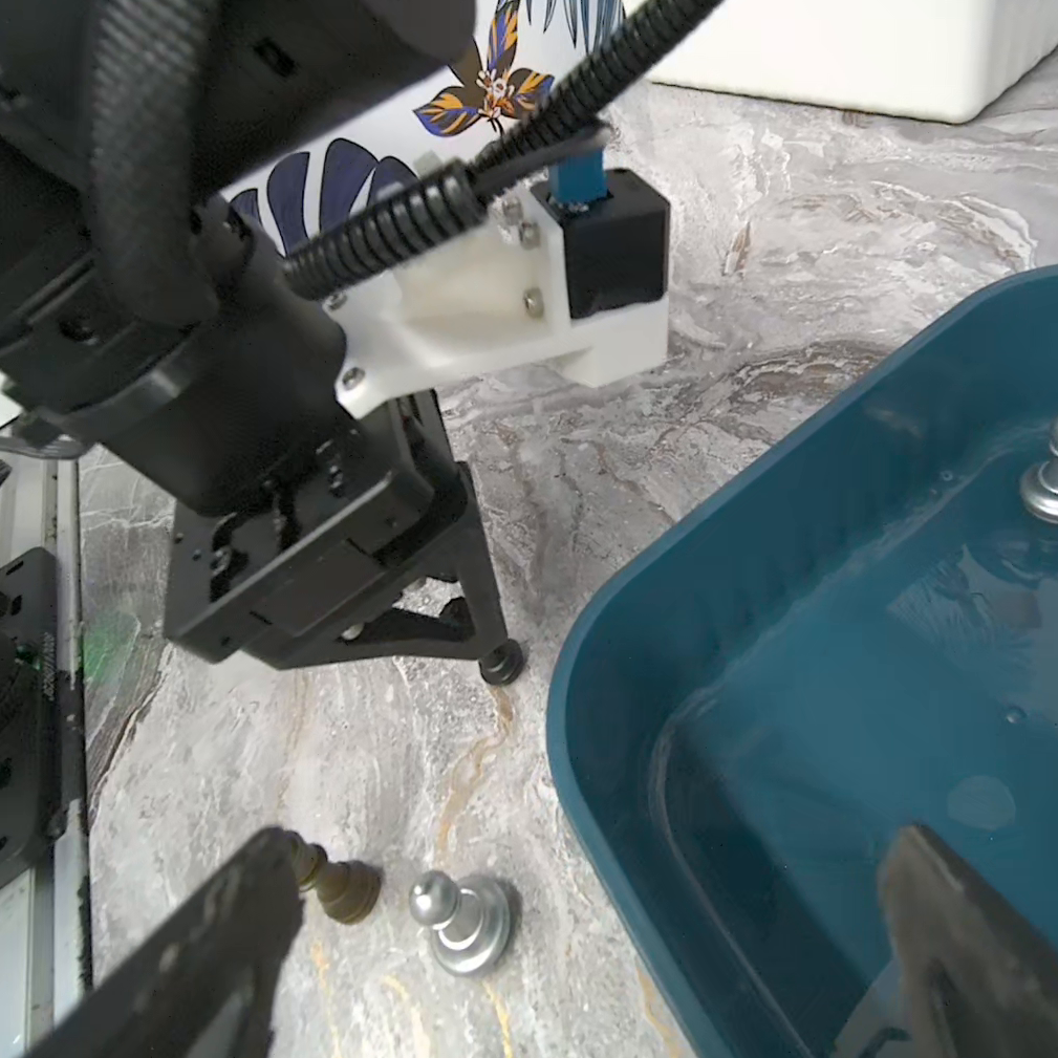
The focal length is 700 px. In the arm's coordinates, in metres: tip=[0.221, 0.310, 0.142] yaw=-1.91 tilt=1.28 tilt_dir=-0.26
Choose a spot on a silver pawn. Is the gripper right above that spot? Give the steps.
Silver pawn: at (1057, 487)
Going straight down, the gripper lands at: (687, 989)
Error right in the picture ≈ 0.134 m
Error up in the picture ≈ 0.140 m
Picture right, in the arm's axes = (cos(yaw), sin(yaw)) = (cos(-1.91), sin(-1.91)) = (-0.333, -0.943)
Picture up, in the arm's axes = (-sin(yaw), cos(yaw)) = (0.943, -0.333)
Move = error right × picture right + error up × picture up = 0.134 × (-0.333, -0.943) + 0.140 × (0.943, -0.333) = (0.087, -0.173) m
Target = tip + move = (0.221, 0.310) + (0.087, -0.173) = (0.308, 0.137) m
Length of the move = √(0.087² + (-0.173)²) = 0.194 m
Lined up (within 0.02 m)? 0.194 ≥ 0.02, so no
